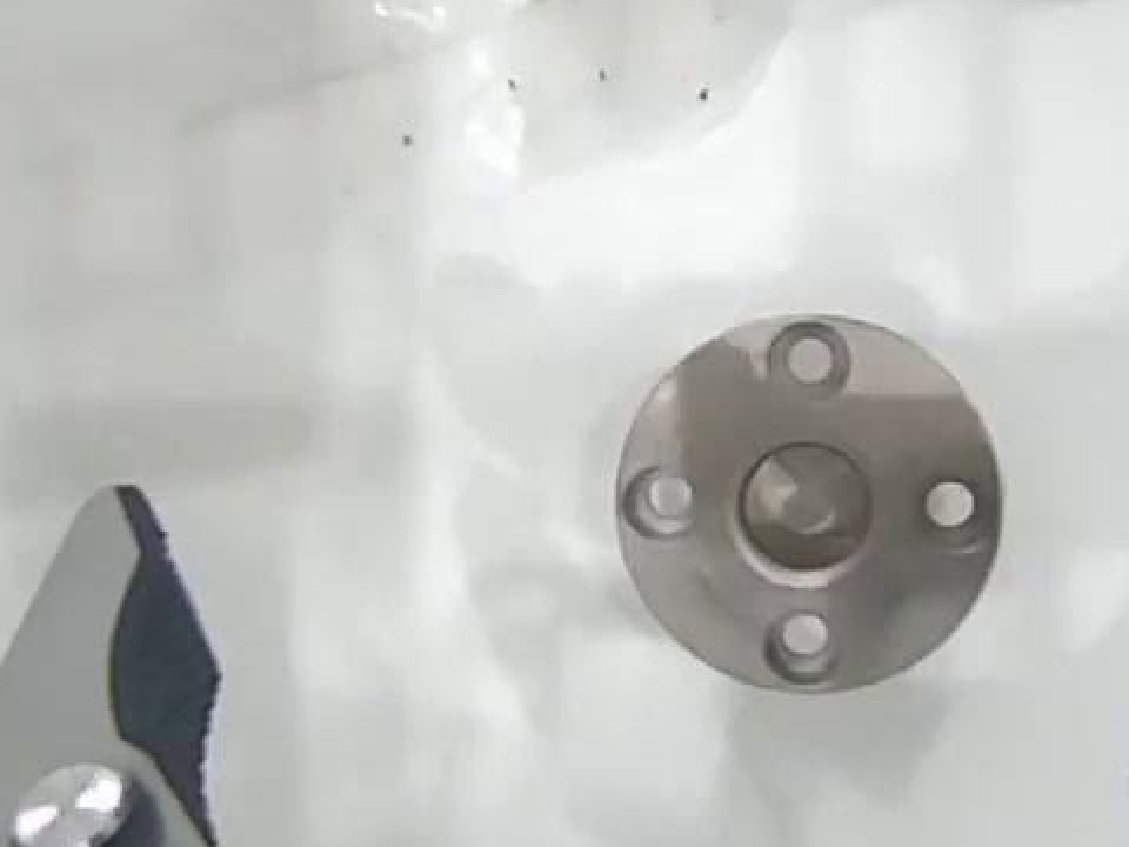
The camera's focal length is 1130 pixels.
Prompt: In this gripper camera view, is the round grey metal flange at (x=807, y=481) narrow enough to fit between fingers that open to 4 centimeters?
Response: No.

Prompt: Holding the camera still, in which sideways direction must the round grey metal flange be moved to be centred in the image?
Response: Left.

